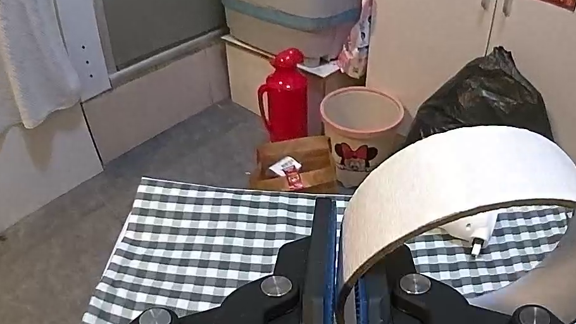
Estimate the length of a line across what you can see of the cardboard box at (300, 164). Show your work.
True size ≈ 17.8 cm
Edges: (256, 164), (335, 164)
Size in the image = 335 - 256 = 79 px
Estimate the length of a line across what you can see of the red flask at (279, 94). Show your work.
True size ≈ 14.3 cm
Edges: (257, 94), (307, 94)
Size in the image = 307 - 257 = 50 px
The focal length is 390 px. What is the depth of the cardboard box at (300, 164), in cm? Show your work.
Distance = focal length * true size / size in the image = 390 * 17.8 / 79 = 87.9 cm
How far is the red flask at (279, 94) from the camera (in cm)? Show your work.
Distance = focal length * true size / size in the image = 390 * 14.3 / 50 = 111.5 cm
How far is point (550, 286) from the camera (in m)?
0.11
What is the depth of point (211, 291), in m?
0.31
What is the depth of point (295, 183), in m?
0.82
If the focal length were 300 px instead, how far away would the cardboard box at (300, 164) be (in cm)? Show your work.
Distance = focal length * true size / size in the image = 300 * 17.8 / 79 = 67.6 cm
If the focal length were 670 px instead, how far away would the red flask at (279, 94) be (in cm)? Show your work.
Distance = focal length * true size / size in the image = 670 * 14.3 / 50 = 191.6 cm
